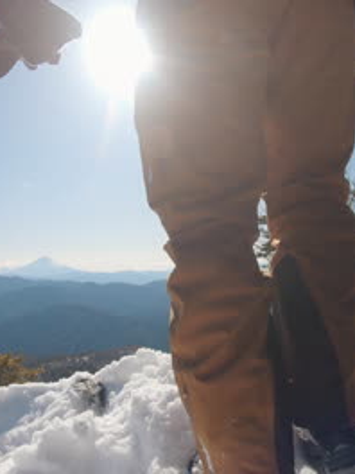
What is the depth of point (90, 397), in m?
3.037
